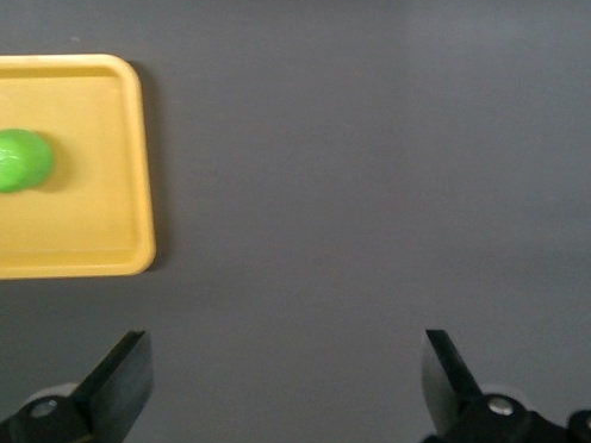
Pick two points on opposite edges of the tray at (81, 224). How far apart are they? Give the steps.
True span ≈ 26.6 cm
Edge pixels: (35, 57), (39, 277)
Apparent span = sqrt((39 - 35)^2 + (277 - 57)^2) = 220 px
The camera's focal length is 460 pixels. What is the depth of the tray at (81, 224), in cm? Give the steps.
Distance = focal length * true span / apparent span = 460 * 26.6 / 220 = 55.6 cm
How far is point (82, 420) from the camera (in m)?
0.105
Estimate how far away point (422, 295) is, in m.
0.626
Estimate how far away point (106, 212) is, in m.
0.578
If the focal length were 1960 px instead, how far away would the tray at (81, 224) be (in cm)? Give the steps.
Distance = focal length * true span / apparent span = 1960 * 26.6 / 220 = 237.0 cm
